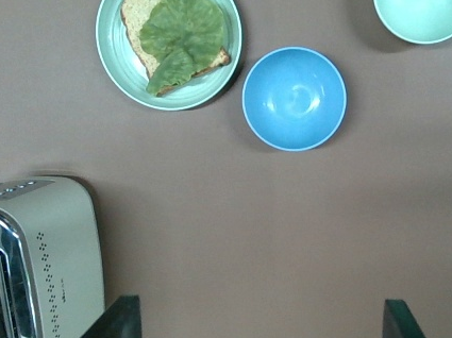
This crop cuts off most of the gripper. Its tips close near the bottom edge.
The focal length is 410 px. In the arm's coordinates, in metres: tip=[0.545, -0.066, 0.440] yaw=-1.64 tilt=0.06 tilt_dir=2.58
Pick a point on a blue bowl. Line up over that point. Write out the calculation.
Blue bowl: pixel (293, 91)
Where the gripper would land: (289, 167)
Gap right in the picture ≈ 0.008 m
Gap up in the picture ≈ 0.108 m
Picture right, in the arm's axes = (cos(yaw), sin(yaw)) = (cos(-1.64), sin(-1.64)) = (-0.069, -0.998)
Picture up, in the arm's axes = (-sin(yaw), cos(yaw)) = (0.998, -0.069)
Move = gap right * picture right + gap up * picture up = 0.008 * (-0.069, -0.998) + 0.108 * (0.998, -0.069) = (0.107, -0.015) m
New position = tip + move = (0.545, -0.066) + (0.107, -0.015) = (0.652, -0.081) m
Length of the move = sqrt(0.107^2 + (-0.015)^2) = 0.108 m
Already lined up (within 0.02 m)? 0.108 >= 0.02, so no
